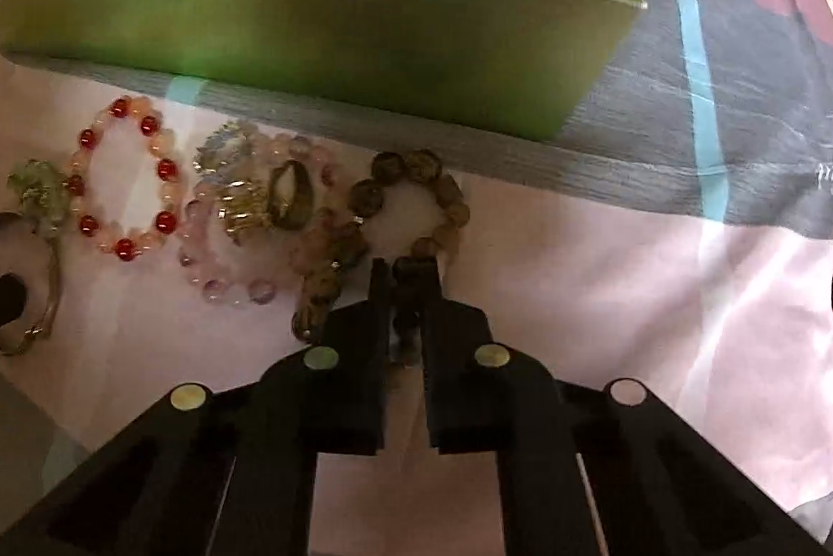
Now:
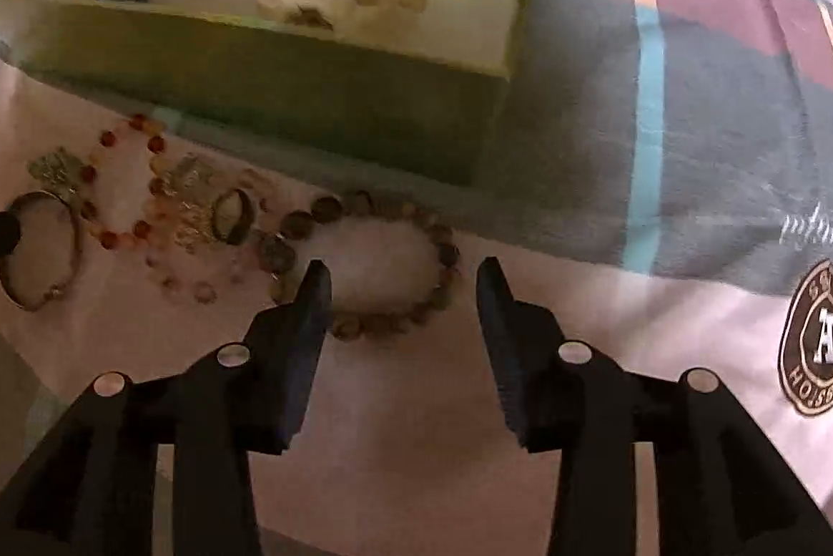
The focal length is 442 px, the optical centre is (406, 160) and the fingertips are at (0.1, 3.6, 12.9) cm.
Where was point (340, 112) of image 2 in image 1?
[402, 58]
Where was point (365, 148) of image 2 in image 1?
[426, 103]
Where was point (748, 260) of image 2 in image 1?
[798, 205]
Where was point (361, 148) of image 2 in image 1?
[422, 103]
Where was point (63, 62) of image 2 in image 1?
[54, 35]
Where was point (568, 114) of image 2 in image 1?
[629, 67]
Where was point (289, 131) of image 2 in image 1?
[335, 90]
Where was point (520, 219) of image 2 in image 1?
[604, 173]
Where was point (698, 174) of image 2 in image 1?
[747, 124]
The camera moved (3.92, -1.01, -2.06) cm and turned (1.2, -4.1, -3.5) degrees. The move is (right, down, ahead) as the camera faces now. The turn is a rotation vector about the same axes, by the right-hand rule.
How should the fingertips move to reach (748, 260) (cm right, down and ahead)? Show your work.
Match in image 1: (798, 205)
Lens distortion: too large to triangulate
Depth by eye ≈ 15.5 cm
Right of the camera ≈ 15.9 cm
Down from the camera ≈ 4.6 cm
Offset = (right, down, depth) − fingertips = (15.9, 4.6, 15.5) − (0.1, 3.6, 12.9) = (15.8, 1.0, 2.6) cm
Would closing now pinch that exact spot? no
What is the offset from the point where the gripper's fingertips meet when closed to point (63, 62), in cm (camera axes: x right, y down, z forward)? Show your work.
Match in image 1: (54, 35)
Lens distortion: too large to triangulate
Depth by eye ≈ 17.5 cm
Right of the camera ≈ -18.0 cm
Down from the camera ≈ -5.1 cm
Offset = (right, down, depth) − fingertips = (-18.0, -5.1, 17.5) − (0.1, 3.6, 12.9) = (-18.1, -8.7, 4.6) cm
Would closing now pinch that exact spot? no
